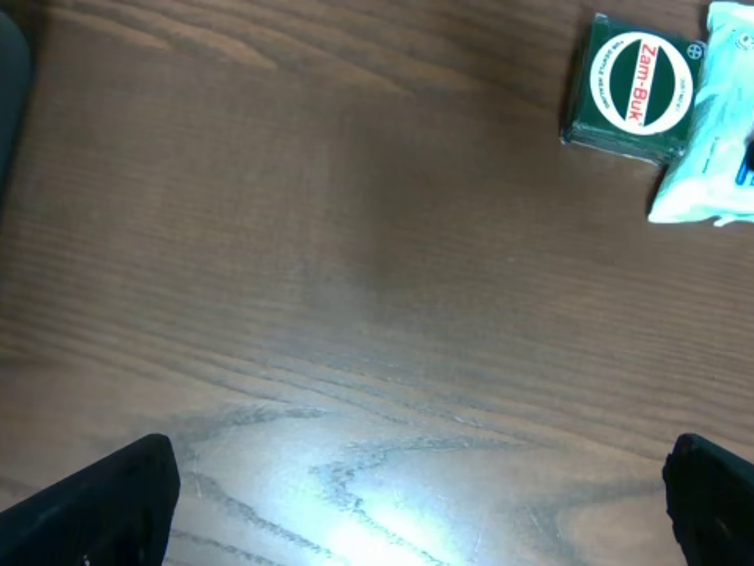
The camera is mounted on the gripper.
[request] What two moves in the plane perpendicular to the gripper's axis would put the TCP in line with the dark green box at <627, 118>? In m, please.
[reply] right by 0.11 m, up by 0.03 m
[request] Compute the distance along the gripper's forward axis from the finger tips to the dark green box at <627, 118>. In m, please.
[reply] 0.21 m
